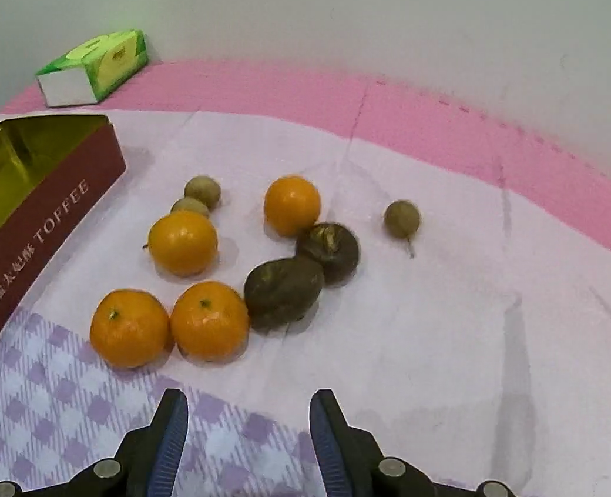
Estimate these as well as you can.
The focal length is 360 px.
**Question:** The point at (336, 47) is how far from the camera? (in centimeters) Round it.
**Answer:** 39 cm

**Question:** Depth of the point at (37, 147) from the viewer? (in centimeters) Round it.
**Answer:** 29 cm

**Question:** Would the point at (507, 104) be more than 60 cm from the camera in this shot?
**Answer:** no

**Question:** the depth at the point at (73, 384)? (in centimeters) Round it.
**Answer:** 15 cm

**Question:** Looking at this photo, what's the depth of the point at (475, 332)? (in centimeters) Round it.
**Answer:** 19 cm

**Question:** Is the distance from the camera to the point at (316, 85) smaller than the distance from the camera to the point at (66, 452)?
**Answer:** no

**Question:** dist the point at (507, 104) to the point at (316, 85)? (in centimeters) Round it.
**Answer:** 23 cm

